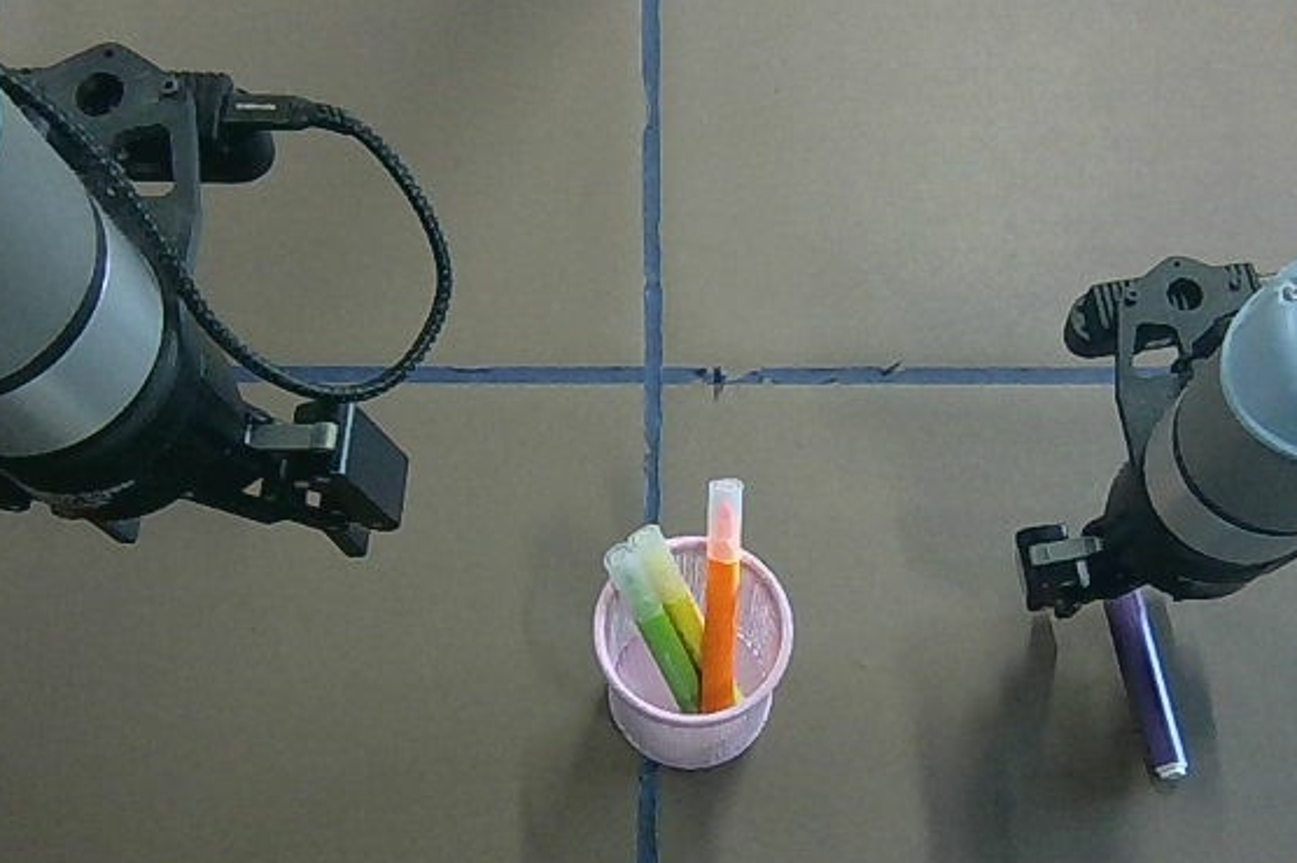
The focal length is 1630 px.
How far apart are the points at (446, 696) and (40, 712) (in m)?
0.205
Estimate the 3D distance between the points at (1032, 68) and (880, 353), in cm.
21.5
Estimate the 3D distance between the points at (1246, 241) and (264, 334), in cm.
55.7
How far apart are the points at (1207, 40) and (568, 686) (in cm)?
55.0
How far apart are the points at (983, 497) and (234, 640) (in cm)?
40.0
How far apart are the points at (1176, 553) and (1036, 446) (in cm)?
22.9
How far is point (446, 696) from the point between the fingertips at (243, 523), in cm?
22.0
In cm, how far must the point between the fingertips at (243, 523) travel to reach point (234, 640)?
22.5
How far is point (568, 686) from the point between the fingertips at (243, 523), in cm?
23.8
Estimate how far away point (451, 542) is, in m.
0.859
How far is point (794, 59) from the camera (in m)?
0.977
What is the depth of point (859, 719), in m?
0.827
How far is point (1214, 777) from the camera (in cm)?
82.1
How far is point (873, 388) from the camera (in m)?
0.897
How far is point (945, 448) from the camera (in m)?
0.885
